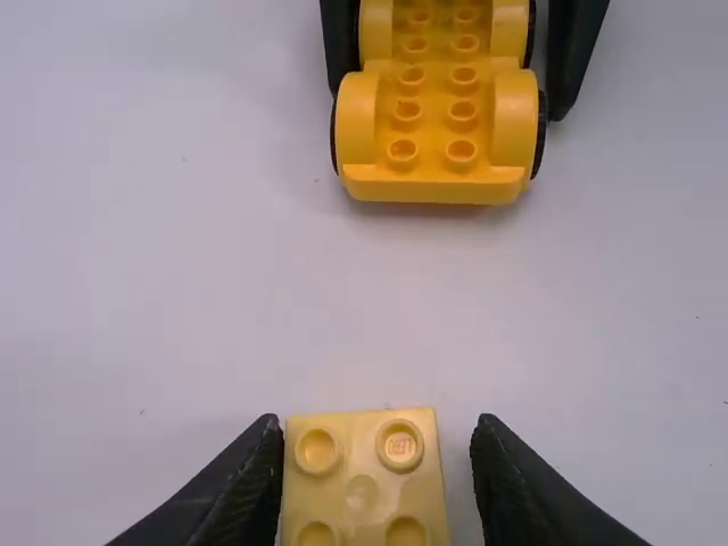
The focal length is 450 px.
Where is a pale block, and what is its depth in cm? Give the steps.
Position in the image: (362, 495)
Edge pixels: (283, 476), (441, 476)
Size in the image = 441 - 283 = 158 px
True size ~ 3.1 cm
Depth = focal length * true size / size in the image = 450 * 3.1 / 158 = 8.8 cm
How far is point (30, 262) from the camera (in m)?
0.15
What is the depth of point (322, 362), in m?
0.12
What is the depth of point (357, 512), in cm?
8.4
